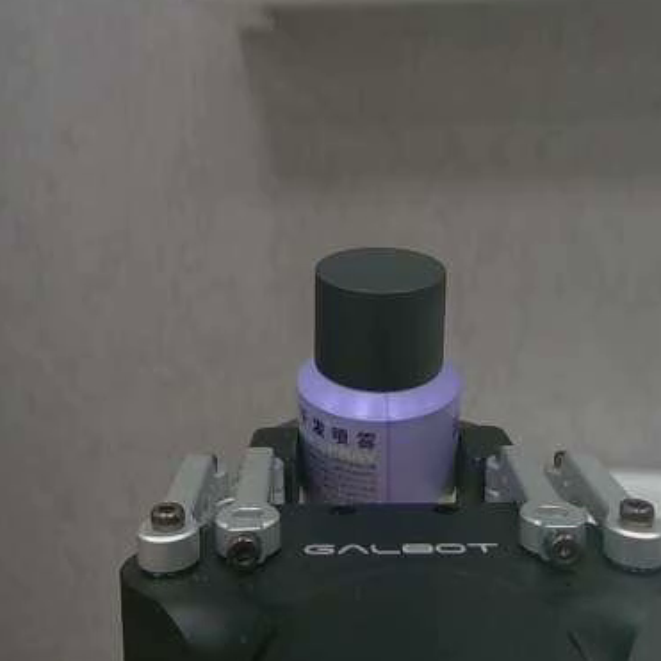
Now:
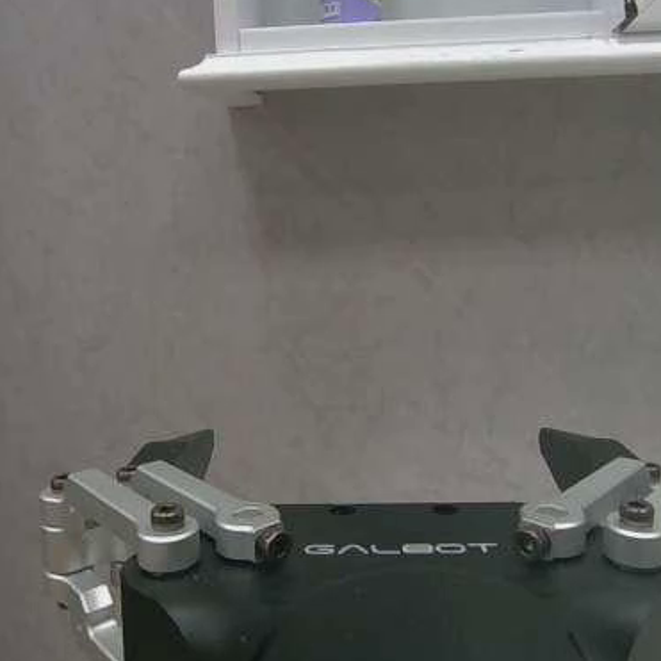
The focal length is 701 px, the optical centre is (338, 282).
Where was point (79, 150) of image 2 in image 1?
[76, 76]
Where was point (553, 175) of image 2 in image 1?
[589, 108]
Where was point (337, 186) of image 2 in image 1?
[352, 117]
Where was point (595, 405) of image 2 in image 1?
[625, 358]
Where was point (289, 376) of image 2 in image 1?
[299, 321]
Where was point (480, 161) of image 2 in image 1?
[508, 91]
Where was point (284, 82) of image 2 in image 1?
out of view
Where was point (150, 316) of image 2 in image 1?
[154, 255]
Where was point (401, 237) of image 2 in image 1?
[421, 175]
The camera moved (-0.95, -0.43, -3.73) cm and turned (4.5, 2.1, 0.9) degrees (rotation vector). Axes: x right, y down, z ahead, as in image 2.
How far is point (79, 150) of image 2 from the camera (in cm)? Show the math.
Same point in image 1: (76, 76)
Lens distortion: small
Corrected for the turn = (76, 76) rotated by (-4.5, -2.1, -0.9) degrees = (49, 136)
Shift in x = 49 - 79 = -30 px
Pixels from centre = 49 - 338 = -289 px
Depth = (focal length · move right - pixels from centre · move ahead) / shift = (701 · (-0.95) - (-289) · (-3.73)) / (-30) = (-665.95 - 1077.97) / (-30) = -1743.92 / (-30) = 58.1 cm
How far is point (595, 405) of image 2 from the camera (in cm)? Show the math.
Same point in image 1: (625, 358)
Lens distortion: small
Corrected for the turn = (625, 358) rotated by (-4.5, -2.1, -0.9) degrees = (600, 408)
Shift in x = 600 - 595 = 5 px, too small to triangulate
Depth ≈ 59.3 cm
